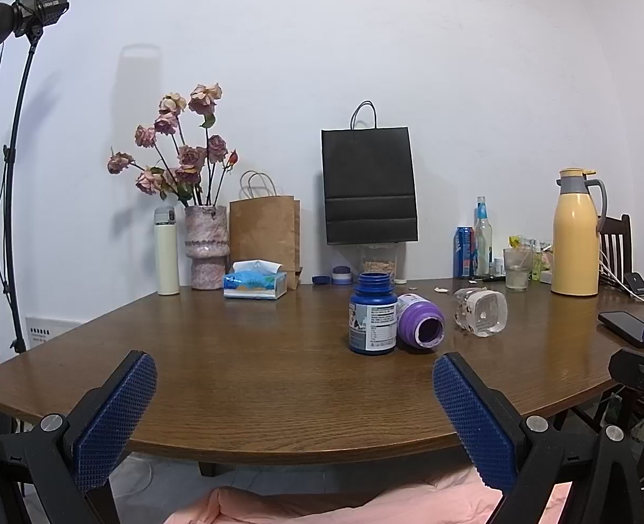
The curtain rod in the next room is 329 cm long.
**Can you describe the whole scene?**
A curved brown table stands in front of a plain white wall, with a blue bottle upright near the middle and a purple bottle and a clear container lying beside it. Farther back are a marbled vase of dusty pink flowers, a brown paper bag, a black paper bag, drink containers and a yellow jug. Two black gripper fingers with blue textured pads reach in from the bottom corners, and pink fabric is visible below the table.

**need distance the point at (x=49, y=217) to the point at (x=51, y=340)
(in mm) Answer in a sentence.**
The 3D distance between the point at (x=49, y=217) and the point at (x=51, y=340) comes to 834 millimetres.

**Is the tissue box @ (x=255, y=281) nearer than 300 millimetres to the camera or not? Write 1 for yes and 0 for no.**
0

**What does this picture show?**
It shows a brown wooden table against a white wall, with bottles, a vase of flowers, paper bags, a tissue pack and a yellow jug on and around it, seen between two gripper fingers.

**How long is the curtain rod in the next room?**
329 cm

